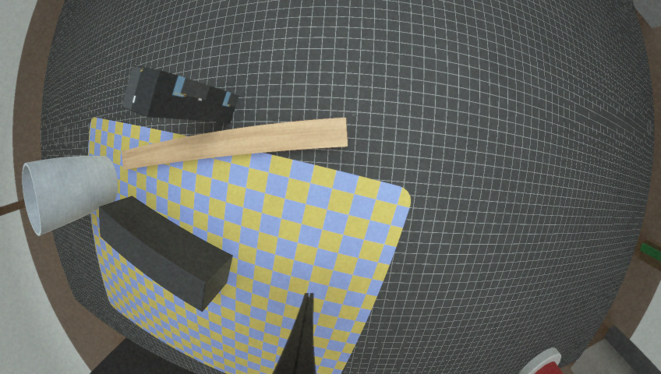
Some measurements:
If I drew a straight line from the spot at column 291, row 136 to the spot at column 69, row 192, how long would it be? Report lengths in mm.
246
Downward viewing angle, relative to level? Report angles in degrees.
78
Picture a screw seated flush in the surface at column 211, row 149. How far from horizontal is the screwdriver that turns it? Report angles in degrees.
90
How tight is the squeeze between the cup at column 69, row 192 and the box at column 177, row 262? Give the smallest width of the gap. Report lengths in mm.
29
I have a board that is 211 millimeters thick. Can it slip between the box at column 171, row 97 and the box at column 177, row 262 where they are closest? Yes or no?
No.
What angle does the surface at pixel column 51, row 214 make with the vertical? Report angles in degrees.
1
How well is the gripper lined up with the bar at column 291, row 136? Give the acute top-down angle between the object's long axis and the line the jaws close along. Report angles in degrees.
3
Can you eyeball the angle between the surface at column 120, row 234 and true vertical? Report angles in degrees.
90
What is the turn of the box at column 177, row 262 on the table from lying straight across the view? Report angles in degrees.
21
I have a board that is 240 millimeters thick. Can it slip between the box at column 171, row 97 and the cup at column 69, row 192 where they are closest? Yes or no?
No.
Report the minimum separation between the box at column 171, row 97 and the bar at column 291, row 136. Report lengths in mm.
6
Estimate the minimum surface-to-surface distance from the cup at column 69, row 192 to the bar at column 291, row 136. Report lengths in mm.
32
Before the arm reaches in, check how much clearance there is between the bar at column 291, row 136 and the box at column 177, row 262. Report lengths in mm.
32
